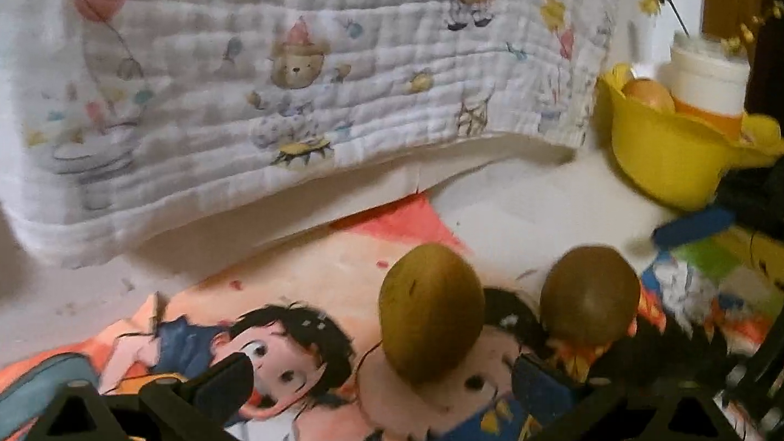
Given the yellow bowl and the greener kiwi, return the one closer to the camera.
the greener kiwi
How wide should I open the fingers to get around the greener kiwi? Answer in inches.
2.4 inches
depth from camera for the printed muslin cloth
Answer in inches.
6.9 inches
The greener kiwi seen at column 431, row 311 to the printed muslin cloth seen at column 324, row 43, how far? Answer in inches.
5.4 inches
